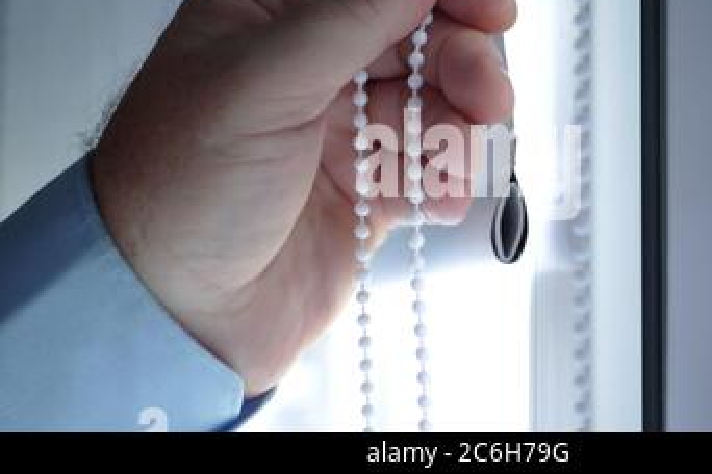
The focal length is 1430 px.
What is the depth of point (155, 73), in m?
0.407
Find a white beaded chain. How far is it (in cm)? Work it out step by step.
Location: (419, 215)
Endpoints: (419, 28), (423, 431)
Apparent size = sqrt((423 - 419)^2 + (431 - 28)^2) = 403 px
Real size ≈ 11.0 cm
Distance = focal length * real size / apparent size = 1430 * 11.0 / 403 = 39.0 cm
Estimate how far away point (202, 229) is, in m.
0.411
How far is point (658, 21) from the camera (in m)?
0.419
